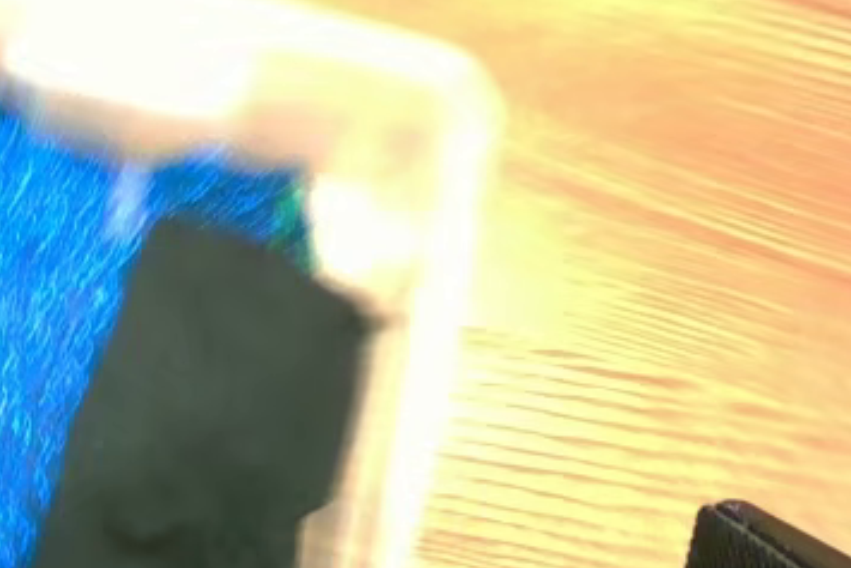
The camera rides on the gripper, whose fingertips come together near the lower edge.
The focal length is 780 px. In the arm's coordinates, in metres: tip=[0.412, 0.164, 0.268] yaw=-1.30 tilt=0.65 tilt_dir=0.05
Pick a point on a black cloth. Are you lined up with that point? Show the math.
Black cloth: at (219, 401)
Going straight down, the gripper lands at: (238, 453)
Gap right in the image ≈ -0.008 m
Gap up in the image ≈ 0.020 m
Image right, in the arm's axes = (cos(yaw), sin(yaw)) = (cos(-1.30), sin(-1.30)) = (0.267, -0.964)
Image up, in the arm's axes = (-sin(yaw), cos(yaw)) = (0.964, 0.267)
Move = gap right × image right + gap up × image up = -0.008 × (0.267, -0.964) + 0.020 × (0.964, 0.267) = (0.017, 0.013) m
Target = tip + move = (0.412, 0.164) + (0.017, 0.013) = (0.429, 0.177) m
Length of the move = √(0.017² + 0.013²) = 0.021 m
Lined up (within 0.02 m)? 0.021 ≥ 0.02, so no
